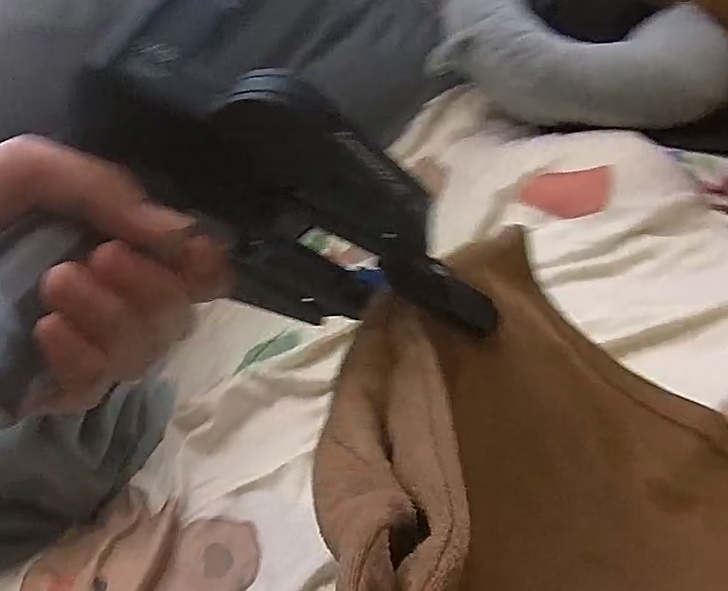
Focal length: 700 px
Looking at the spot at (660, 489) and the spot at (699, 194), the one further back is the spot at (699, 194).
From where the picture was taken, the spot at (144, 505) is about 48.1 centimetres away.
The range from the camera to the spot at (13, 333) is 20.6 centimetres.
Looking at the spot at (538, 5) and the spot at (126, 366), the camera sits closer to the spot at (126, 366).
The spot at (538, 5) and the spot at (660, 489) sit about 49.8 centimetres from each other.
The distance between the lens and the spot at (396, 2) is 70.1 centimetres.
